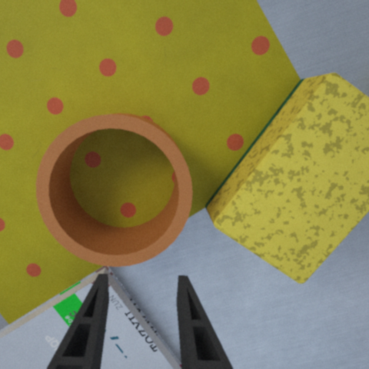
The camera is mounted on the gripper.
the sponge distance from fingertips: 5 in
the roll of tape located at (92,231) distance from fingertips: 3 in
